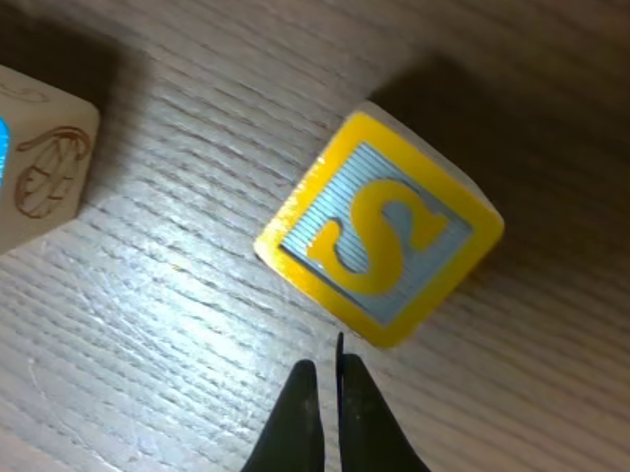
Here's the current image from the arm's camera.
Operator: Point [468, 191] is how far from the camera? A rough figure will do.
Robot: Approximately 8 centimetres
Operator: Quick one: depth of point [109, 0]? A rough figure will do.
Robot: Approximately 10 centimetres
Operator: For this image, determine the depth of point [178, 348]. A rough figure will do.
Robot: Approximately 13 centimetres
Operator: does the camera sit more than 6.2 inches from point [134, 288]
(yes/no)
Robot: No
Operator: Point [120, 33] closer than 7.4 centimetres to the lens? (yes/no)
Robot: No
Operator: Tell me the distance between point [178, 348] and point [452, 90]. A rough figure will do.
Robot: Approximately 9 centimetres
